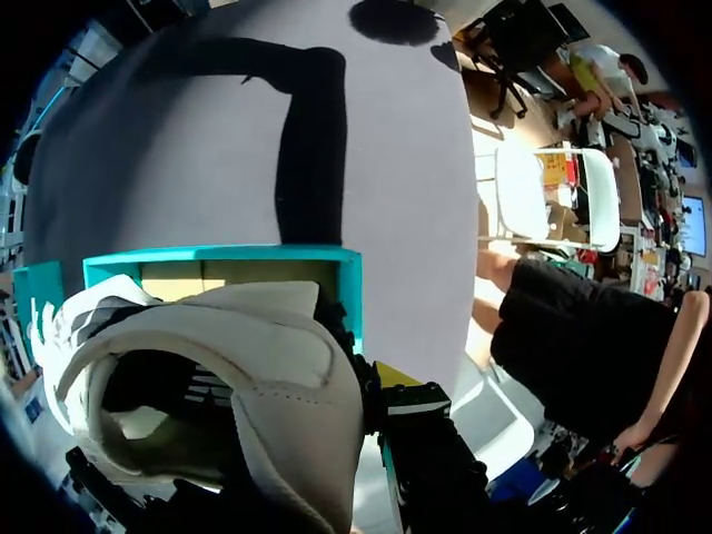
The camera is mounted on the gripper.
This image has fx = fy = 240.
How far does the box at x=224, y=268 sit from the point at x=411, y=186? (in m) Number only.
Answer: 0.310
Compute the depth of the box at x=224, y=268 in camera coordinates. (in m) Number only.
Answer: 0.311
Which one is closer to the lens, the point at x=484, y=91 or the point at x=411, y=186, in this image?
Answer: point at x=411, y=186
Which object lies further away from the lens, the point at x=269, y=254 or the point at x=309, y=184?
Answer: point at x=309, y=184
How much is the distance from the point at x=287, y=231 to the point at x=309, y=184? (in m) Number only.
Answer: 0.076
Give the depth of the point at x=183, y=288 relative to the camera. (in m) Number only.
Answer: 0.302
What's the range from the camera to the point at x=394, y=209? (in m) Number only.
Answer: 0.343
